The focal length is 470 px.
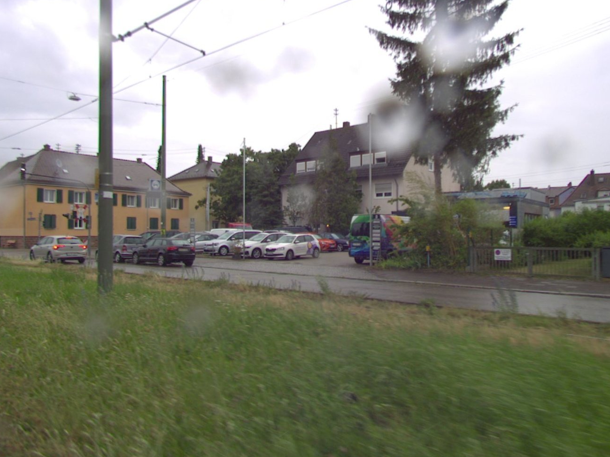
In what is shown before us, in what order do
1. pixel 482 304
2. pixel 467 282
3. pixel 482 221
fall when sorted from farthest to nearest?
pixel 482 221
pixel 467 282
pixel 482 304

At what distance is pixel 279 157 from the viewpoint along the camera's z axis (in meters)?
57.1

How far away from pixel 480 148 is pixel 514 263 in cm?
505

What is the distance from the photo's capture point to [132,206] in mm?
58276

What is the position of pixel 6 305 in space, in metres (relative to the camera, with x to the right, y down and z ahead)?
(-4.65, 1.16, 7.47)

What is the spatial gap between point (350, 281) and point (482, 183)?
43630mm

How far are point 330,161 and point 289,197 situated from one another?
6.06 m

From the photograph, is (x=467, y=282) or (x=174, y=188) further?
(x=174, y=188)

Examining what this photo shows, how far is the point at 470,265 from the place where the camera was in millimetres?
17784

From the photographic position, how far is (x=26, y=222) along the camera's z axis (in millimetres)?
48959

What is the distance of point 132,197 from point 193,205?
14393 mm

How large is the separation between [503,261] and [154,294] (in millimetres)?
15298

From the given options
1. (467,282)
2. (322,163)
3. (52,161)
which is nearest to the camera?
(467,282)

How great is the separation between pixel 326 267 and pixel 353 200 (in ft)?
74.4

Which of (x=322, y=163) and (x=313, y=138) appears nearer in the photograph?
(x=322, y=163)

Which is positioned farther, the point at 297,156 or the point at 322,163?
the point at 297,156

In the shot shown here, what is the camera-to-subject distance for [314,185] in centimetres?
4974

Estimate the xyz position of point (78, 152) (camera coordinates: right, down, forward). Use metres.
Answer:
(-28.33, -9.32, 59.59)

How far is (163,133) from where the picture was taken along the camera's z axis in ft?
103

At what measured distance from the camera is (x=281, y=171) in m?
56.9

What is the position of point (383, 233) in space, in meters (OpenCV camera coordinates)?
(3.89, 0.23, 22.85)

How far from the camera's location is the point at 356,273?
63.7 feet

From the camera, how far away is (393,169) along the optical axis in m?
43.2
